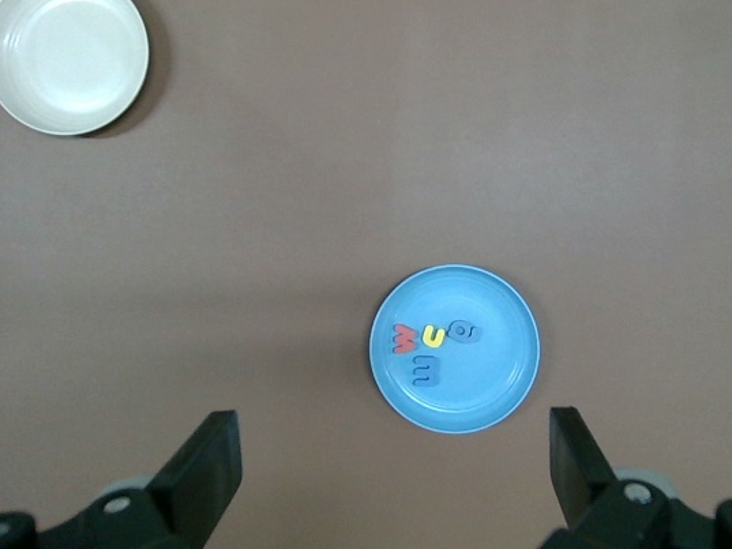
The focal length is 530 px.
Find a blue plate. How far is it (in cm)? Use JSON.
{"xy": [453, 337], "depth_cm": 63.1}
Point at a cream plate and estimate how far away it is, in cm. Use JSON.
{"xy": [68, 34], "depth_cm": 64.8}
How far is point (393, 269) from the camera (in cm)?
64.0
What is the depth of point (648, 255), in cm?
63.2
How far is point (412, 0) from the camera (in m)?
0.64
